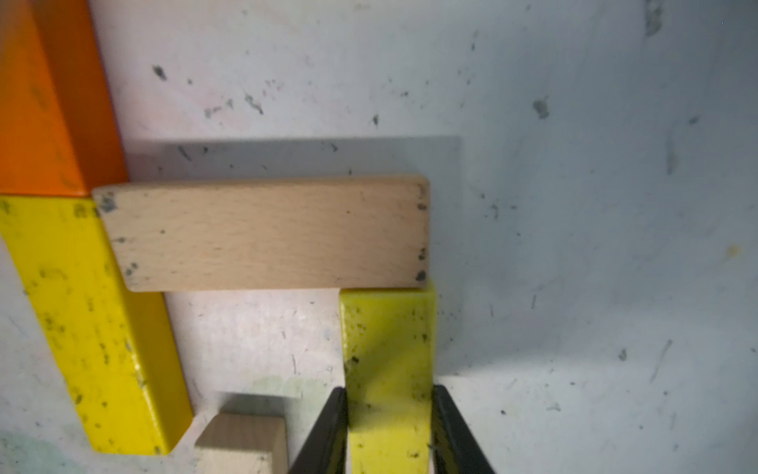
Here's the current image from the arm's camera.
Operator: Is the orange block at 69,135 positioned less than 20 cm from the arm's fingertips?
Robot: yes
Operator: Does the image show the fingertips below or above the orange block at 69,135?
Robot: below
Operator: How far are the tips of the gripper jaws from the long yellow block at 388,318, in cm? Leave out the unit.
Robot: 3
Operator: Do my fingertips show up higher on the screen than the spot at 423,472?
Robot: yes
